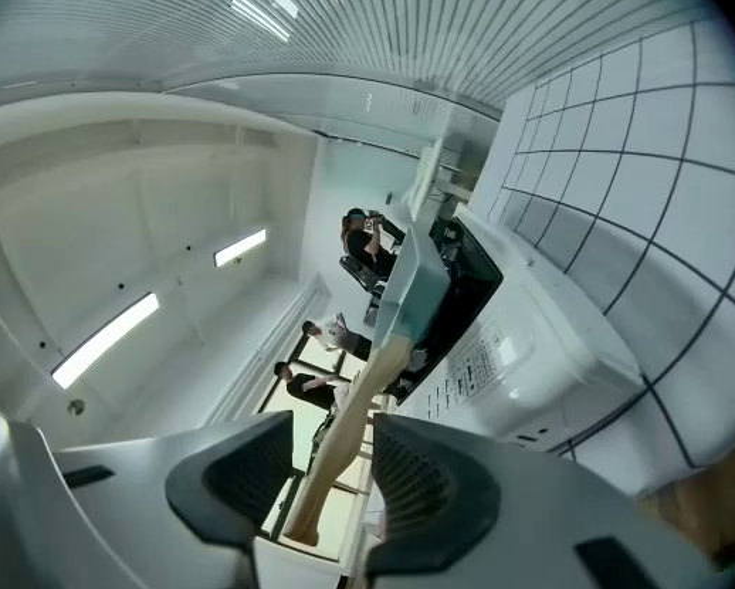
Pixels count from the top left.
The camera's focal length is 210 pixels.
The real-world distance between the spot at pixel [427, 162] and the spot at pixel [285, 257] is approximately 405 cm.
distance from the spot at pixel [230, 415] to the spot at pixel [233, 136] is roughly 412 cm
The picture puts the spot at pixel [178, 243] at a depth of 225 cm.
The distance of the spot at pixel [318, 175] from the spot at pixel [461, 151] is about 306 cm.
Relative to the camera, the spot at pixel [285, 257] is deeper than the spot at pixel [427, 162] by 324 cm.
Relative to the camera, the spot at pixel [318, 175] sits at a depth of 386 cm.
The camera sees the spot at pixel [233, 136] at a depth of 256 cm.
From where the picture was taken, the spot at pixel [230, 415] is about 220 cm away.
